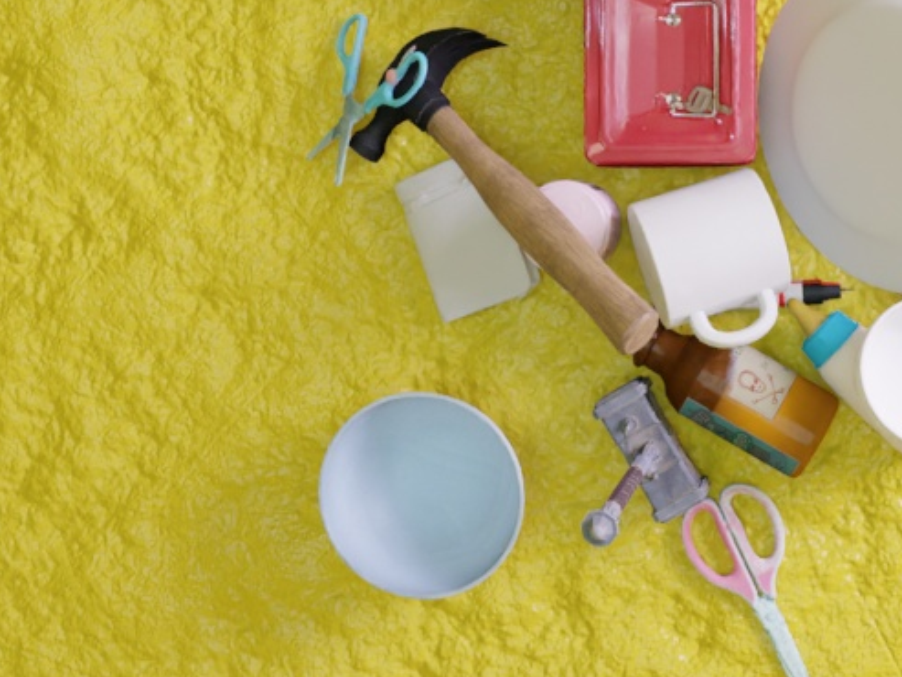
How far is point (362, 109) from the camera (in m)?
1.24
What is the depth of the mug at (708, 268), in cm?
117.4
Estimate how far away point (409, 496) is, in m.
1.20
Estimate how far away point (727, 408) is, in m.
1.17
